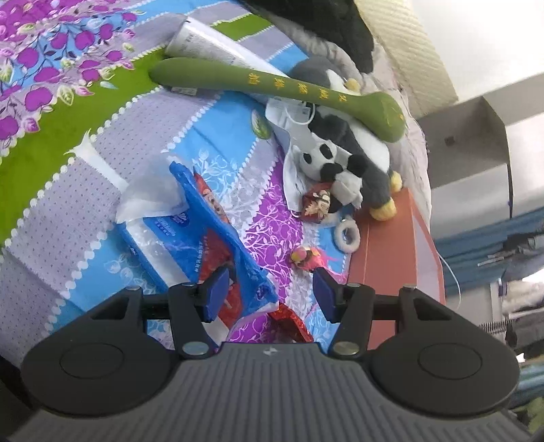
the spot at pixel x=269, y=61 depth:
0.411 m
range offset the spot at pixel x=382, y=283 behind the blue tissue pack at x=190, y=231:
0.169 m
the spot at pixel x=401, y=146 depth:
0.679 m
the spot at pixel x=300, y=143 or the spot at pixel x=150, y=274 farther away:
the spot at pixel x=300, y=143
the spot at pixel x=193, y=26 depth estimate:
0.233 m
